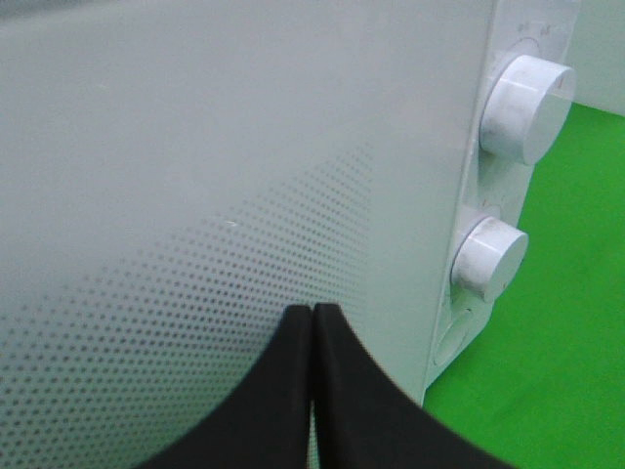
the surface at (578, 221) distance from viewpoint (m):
0.434
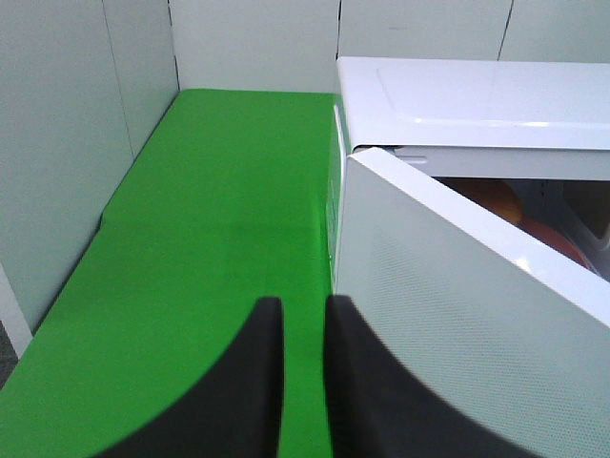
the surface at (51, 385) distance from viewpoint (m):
0.488
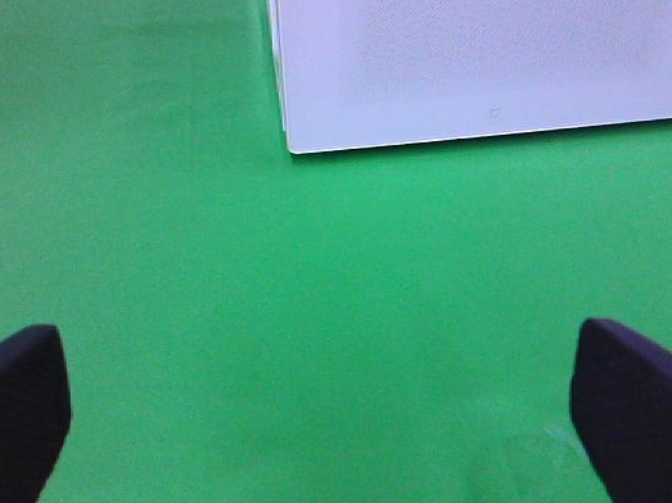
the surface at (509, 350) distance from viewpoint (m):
0.431
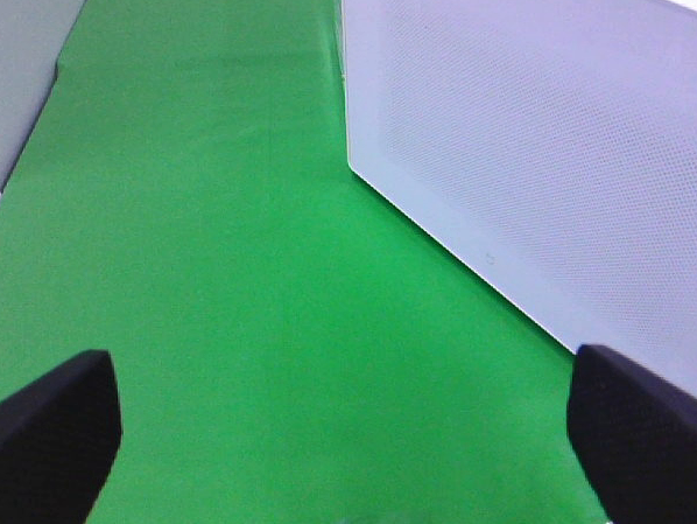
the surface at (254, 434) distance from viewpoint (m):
0.397
